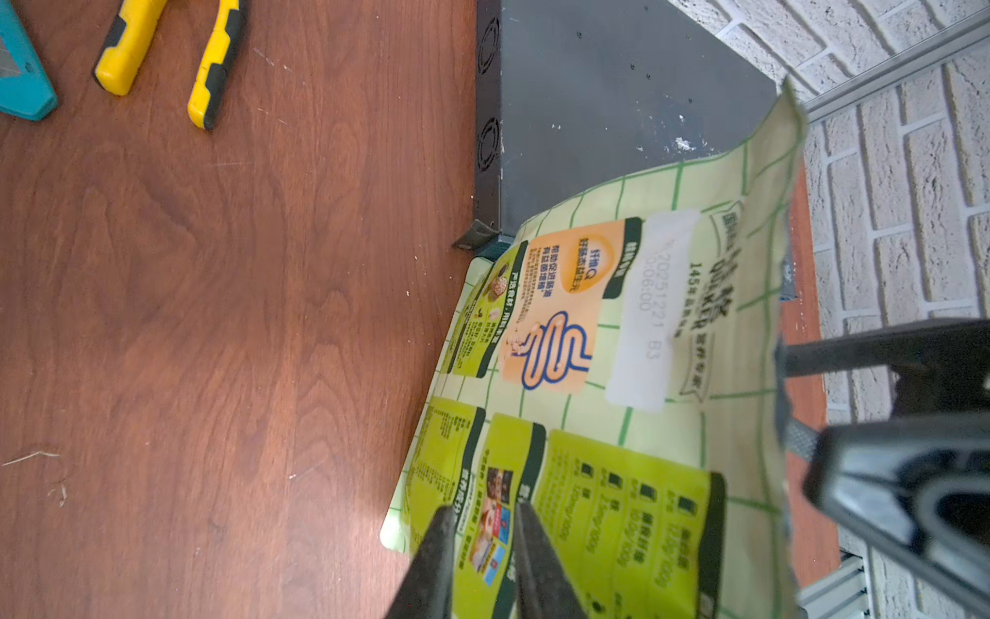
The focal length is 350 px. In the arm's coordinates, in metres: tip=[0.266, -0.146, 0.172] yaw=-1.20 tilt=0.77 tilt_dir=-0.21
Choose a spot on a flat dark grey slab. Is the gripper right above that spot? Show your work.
Flat dark grey slab: at (615, 107)
Going straight down, the gripper lands at: (375, 432)
Gap right in the image ~ 0.187 m
Gap up in the image ~ 0.259 m
Image right, in the arm's axes = (cos(yaw), sin(yaw)) = (cos(-1.20), sin(-1.20)) = (0.362, -0.932)
Image up, in the arm's axes = (-sin(yaw), cos(yaw)) = (0.932, 0.362)
Move = gap right * image right + gap up * image up = 0.187 * (0.362, -0.932) + 0.259 * (0.932, 0.362) = (0.309, -0.081) m
New position = tip + move = (0.266, -0.146) + (0.309, -0.081) = (0.575, -0.227) m
Distance to move = sqrt(0.309**2 + (-0.081)**2) = 0.319 m
Lined up (within 0.02 m)? 0.319 >= 0.02, so no
